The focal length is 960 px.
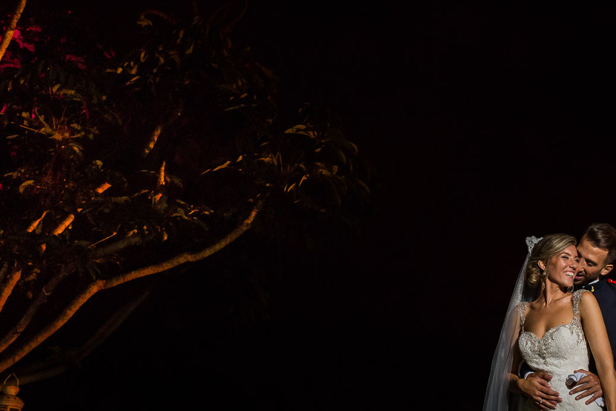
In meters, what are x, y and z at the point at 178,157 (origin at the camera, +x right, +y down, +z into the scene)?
(-1.07, -0.40, 7.98)

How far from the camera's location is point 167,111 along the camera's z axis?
7.82m

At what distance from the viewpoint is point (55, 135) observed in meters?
7.57

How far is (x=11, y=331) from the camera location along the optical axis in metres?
7.47

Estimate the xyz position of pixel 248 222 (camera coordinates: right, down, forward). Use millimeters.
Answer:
(-469, 130, 7702)

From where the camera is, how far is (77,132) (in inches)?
302

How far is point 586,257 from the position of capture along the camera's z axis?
198 inches

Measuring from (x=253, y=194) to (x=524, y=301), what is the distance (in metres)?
2.97

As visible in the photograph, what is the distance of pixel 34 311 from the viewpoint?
7446 mm

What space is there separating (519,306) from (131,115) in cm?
382

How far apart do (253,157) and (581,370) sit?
3.51 m

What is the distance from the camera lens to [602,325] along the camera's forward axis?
488 cm

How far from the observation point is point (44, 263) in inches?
283

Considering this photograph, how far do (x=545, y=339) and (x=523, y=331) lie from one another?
10.8 inches

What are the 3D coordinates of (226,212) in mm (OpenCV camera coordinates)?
(-650, 54, 7759)

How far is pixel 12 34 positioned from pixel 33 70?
65 cm

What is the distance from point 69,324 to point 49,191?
5176 millimetres

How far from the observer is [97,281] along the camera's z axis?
24.2ft
